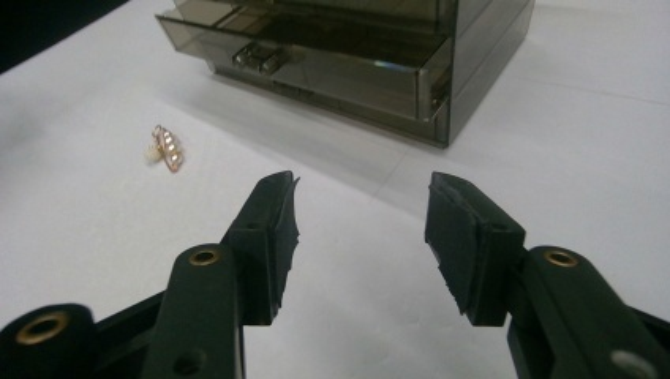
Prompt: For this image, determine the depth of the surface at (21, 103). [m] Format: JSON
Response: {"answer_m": 0.362}

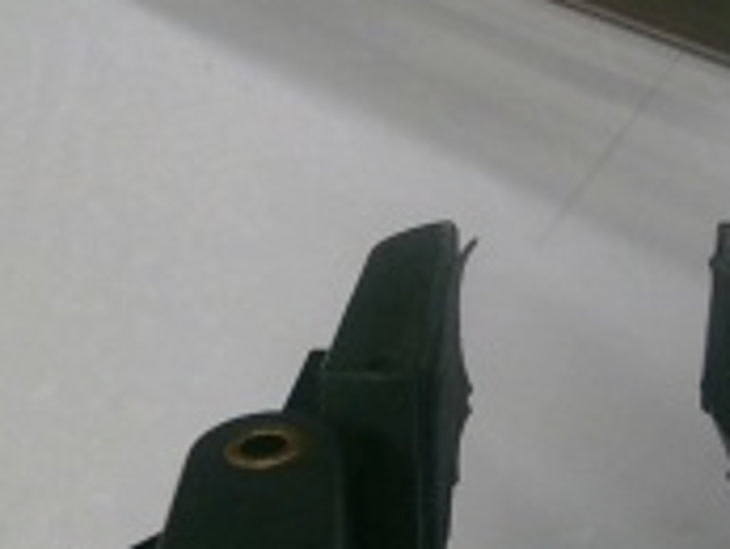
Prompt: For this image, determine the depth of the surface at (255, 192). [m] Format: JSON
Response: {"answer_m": 0.197}

